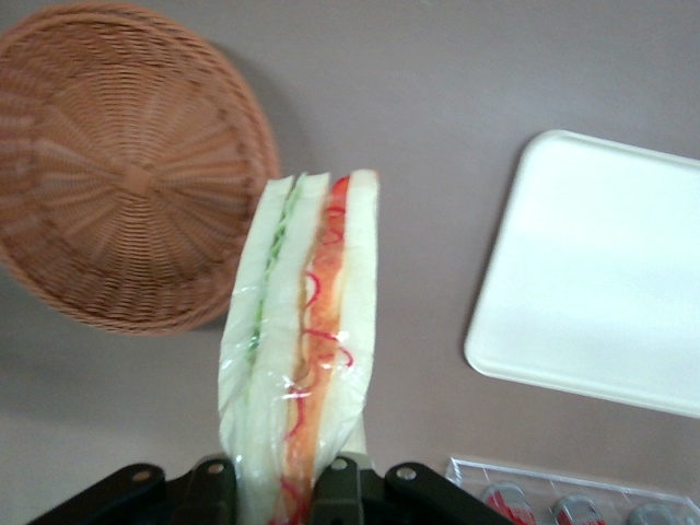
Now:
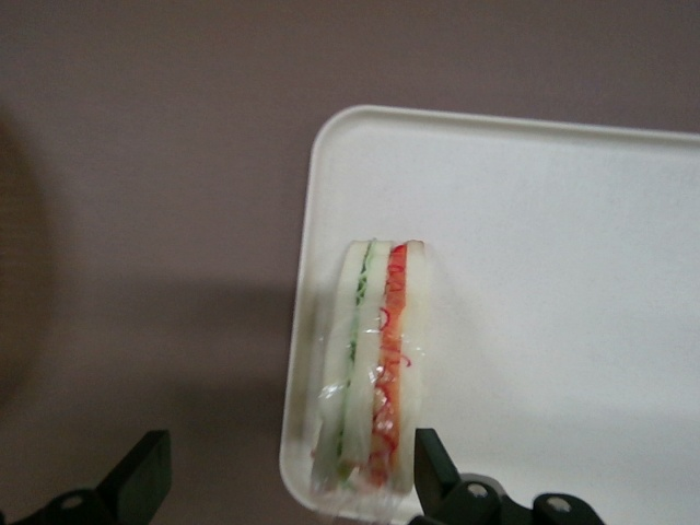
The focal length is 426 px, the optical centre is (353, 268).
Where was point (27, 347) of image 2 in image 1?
hidden
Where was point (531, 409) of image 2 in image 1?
[617, 323]
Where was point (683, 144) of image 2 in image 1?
out of view
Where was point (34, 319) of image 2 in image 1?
hidden
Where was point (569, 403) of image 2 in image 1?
[639, 321]
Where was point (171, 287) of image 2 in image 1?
[405, 232]
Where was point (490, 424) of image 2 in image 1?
[592, 330]
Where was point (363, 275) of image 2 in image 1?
moved
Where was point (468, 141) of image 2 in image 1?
[620, 160]
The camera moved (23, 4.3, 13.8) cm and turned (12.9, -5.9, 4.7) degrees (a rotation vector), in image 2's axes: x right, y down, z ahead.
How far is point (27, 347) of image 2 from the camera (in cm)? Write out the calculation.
In image 1: hidden, so can't triangulate
Depth by eye ≈ 31.2 cm
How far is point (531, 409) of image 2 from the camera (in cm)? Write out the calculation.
In image 1: (617, 323)
Lens distortion: small
With the camera's turn undone = (617, 323) rotated by (-12.9, 5.9, -4.7) degrees = (707, 406)
Parallax in x = 707 − 531 = 176 px
Pixels from centre = 707 − 353 = 354 px
Depth = (focal length × move right − pixels from centre × move ahead) / parallax = (426 × 23 − 354 × 13.8) / 176 = (9798 − 4885.2) / 176 = 4912.8 / 176 = 27.9 cm
